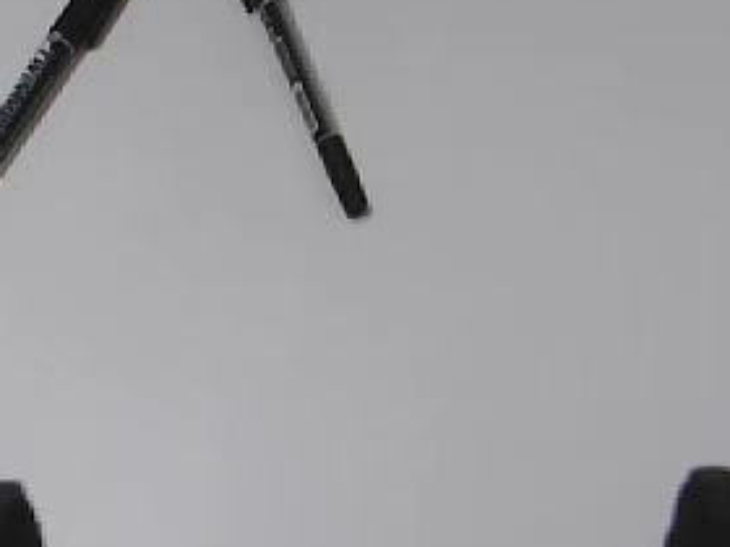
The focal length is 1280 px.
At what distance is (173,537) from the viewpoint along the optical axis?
13.50 inches

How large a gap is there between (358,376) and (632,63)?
0.147 metres

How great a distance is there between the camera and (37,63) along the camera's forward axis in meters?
0.424

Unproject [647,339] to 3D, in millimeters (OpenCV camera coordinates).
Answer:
(82, 19, 370)

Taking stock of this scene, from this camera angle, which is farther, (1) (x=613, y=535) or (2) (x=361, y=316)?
(2) (x=361, y=316)

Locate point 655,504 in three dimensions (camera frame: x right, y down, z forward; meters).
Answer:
(0.078, 0.062, 0.343)

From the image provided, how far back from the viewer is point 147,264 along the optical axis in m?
0.391

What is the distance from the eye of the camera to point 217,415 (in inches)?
14.27

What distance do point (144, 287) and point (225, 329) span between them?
0.097ft

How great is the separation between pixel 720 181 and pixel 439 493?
5.44 inches

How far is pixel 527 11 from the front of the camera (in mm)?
442

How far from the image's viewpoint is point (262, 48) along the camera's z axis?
1.431ft

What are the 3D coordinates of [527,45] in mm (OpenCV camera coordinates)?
(55, -77, 433)

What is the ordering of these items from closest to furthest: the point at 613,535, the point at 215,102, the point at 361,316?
the point at 613,535
the point at 361,316
the point at 215,102

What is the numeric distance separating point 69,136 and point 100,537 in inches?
5.51

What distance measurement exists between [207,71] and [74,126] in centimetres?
4.8

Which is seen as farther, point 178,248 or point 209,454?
point 178,248

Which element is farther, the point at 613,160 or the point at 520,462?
the point at 613,160

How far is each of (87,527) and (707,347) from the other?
0.182m

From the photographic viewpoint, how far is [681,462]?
1.147ft

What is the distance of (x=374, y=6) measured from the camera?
17.51 inches

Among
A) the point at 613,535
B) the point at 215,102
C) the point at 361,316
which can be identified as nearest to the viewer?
the point at 613,535

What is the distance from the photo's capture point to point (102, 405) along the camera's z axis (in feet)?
1.199
